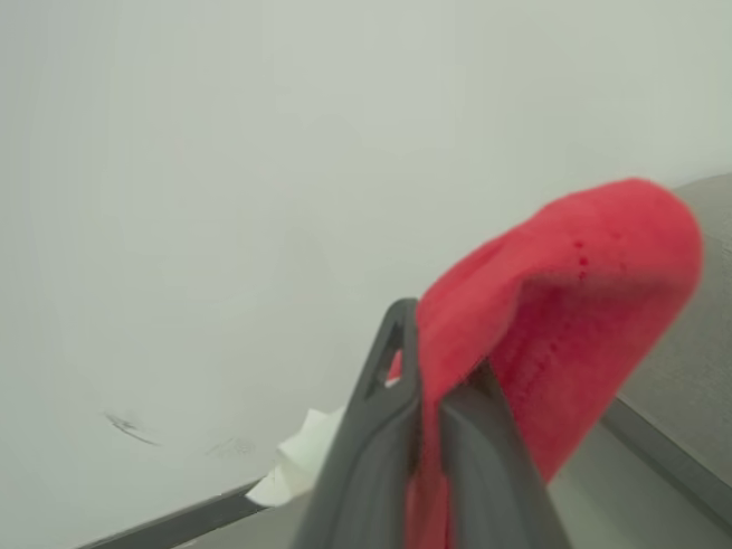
Is the spot at (x=396, y=404) more remote from the camera than the spot at (x=59, y=358)? True or false?

false

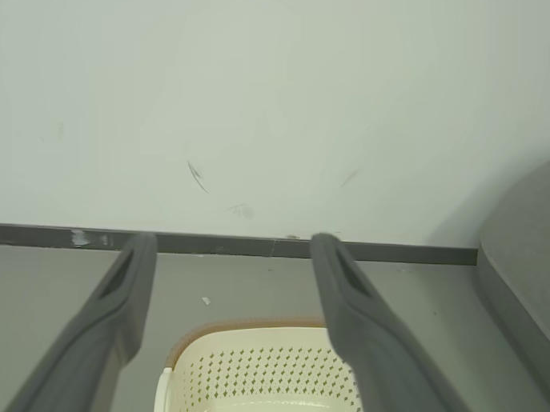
Is the spot at (x=353, y=177) more remote from the camera than the spot at (x=337, y=389)? True or false?

true

